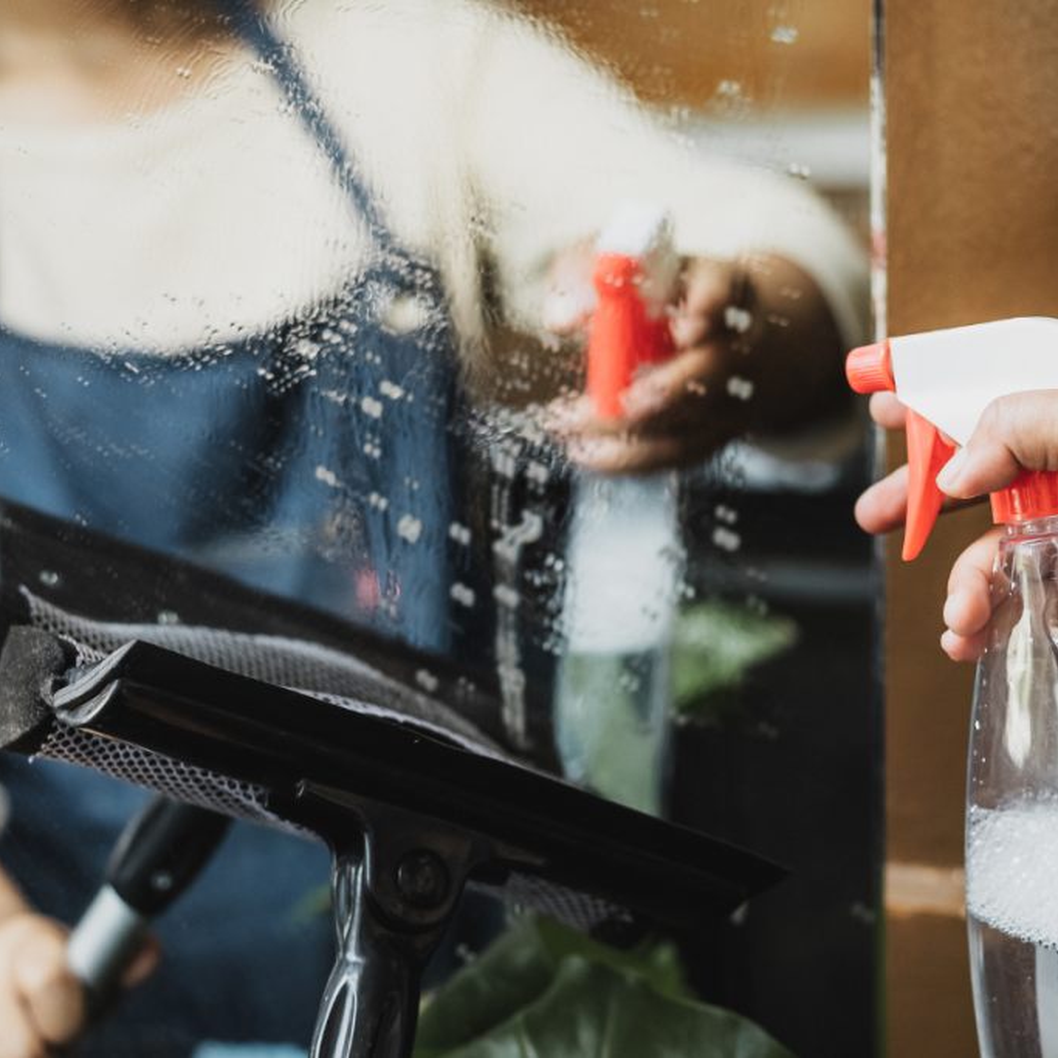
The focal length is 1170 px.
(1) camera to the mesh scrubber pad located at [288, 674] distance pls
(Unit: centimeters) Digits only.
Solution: 34.2
